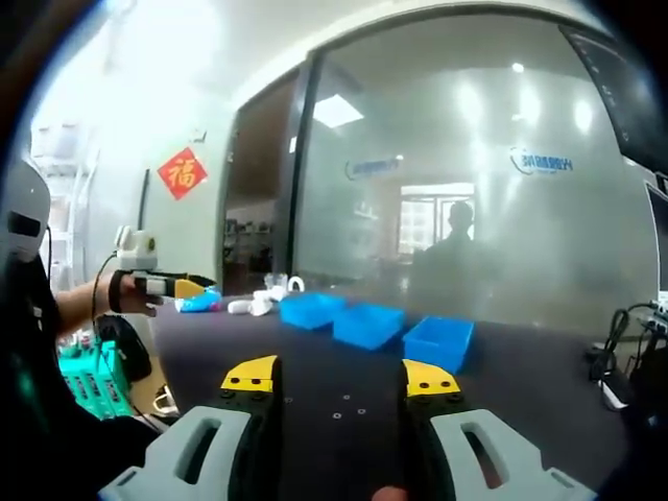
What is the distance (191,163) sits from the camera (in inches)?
52.53

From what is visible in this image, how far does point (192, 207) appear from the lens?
4.653 ft

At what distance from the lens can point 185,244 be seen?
4.640 feet

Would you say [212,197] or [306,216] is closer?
[306,216]

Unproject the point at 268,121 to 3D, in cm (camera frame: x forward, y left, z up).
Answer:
(131.8, 55.3, 99.0)

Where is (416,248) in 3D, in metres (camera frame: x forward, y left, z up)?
(0.724, -0.243, 0.031)

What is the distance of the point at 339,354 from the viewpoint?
405 millimetres

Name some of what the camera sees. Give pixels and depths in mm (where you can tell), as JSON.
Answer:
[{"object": "dark table", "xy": [314, 354], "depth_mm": 396}, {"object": "blue bins", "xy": [368, 320]}]

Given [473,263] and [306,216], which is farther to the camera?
[306,216]

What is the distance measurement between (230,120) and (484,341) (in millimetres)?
2233

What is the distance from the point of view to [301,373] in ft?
1.06

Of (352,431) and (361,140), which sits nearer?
(352,431)

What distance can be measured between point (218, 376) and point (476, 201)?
786 mm

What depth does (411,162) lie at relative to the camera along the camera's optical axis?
0.72 meters

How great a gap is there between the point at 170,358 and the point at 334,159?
937 millimetres

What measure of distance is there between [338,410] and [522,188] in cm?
74.4

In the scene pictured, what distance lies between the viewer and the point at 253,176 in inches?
55.94

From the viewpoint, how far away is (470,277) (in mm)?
619
